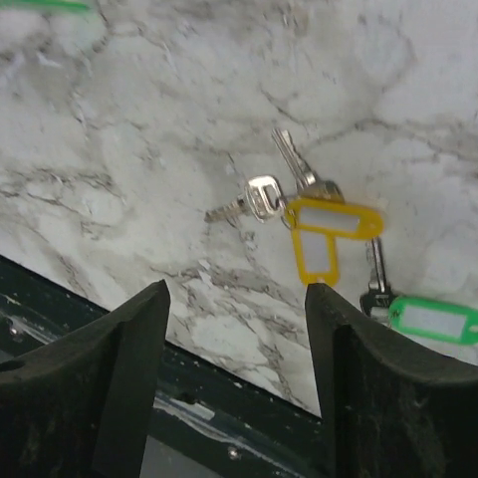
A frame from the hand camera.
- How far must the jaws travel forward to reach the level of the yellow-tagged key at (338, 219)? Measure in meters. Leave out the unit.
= 0.053
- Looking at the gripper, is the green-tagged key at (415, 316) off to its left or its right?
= right
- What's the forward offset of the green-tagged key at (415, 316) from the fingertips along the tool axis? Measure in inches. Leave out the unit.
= 0.7
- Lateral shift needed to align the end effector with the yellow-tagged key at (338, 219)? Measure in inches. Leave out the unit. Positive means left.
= -2.0
